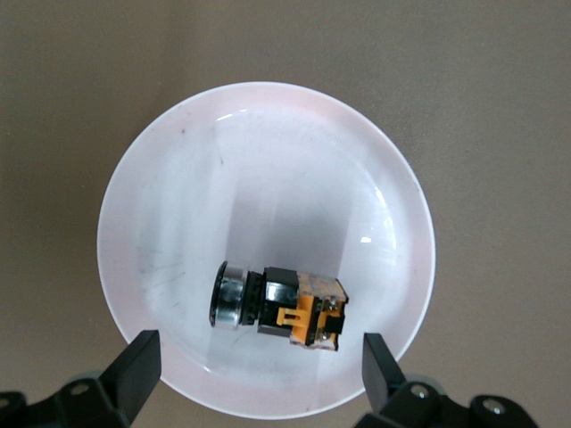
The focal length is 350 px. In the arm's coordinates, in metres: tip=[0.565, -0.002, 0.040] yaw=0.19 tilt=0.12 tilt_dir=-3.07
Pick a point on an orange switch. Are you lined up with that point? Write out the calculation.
Orange switch: at (281, 308)
Spot straight below the gripper: (268, 332)
Error right in the image ≈ 0.008 m
Error up in the image ≈ 0.013 m
Image right, in the arm's axes = (cos(yaw), sin(yaw)) = (cos(0.19), sin(0.19)) = (0.982, 0.189)
Image up, in the arm's axes = (-sin(yaw), cos(yaw)) = (-0.189, 0.982)
Move = error right * image right + error up * image up = 0.008 * (0.982, 0.189) + 0.013 * (-0.189, 0.982) = (0.005, 0.014) m
Goal = tip + move = (0.565, -0.002) + (0.005, 0.014) = (0.570, 0.012) m
Distance to move = sqrt(0.005^2 + 0.014^2) = 0.015 m
Lined up (within 0.02 m)? 0.015 < 0.02, so yes
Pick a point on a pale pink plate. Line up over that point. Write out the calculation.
Pale pink plate: at (268, 178)
Spot straight below the gripper: (268, 332)
Error right in the image ≈ -0.004 m
Error up in the image ≈ 0.076 m
Image right, in the arm's axes = (cos(yaw), sin(yaw)) = (cos(0.19), sin(0.19)) = (0.982, 0.189)
Image up, in the arm's axes = (-sin(yaw), cos(yaw)) = (-0.189, 0.982)
Move = error right * image right + error up * image up = -0.004 * (0.982, 0.189) + 0.076 * (-0.189, 0.982) = (-0.018, 0.074) m
Goal = tip + move = (0.565, -0.002) + (-0.018, 0.074) = (0.547, 0.072) m
Distance to move = sqrt((-0.018)^2 + 0.074^2) = 0.076 m
Lined up to begin with (within 0.02 m)? 0.076 >= 0.02, so no
